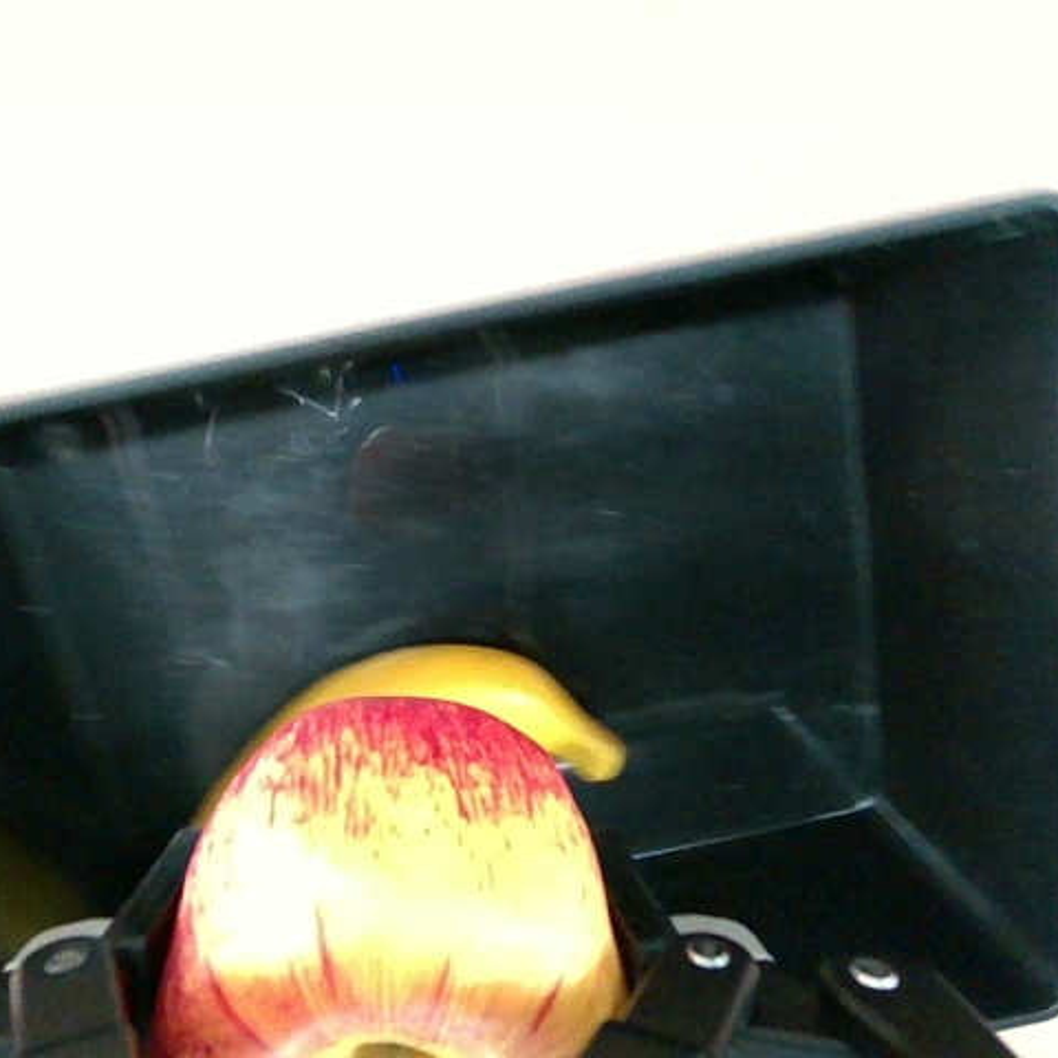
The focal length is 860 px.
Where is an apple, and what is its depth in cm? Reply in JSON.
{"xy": [393, 893], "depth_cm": 11.3}
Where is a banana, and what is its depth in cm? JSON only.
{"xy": [490, 682], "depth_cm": 29.1}
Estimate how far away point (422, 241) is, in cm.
28.0
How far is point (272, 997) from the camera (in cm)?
10.8
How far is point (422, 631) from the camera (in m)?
0.316
